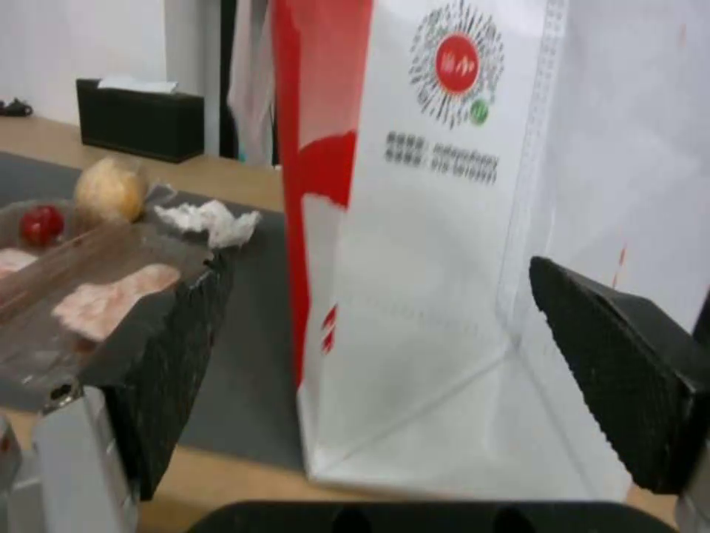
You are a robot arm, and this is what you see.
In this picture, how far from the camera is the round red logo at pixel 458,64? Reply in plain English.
The range from the camera to the round red logo at pixel 458,64 is 17.2 cm.
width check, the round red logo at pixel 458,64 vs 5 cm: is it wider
No
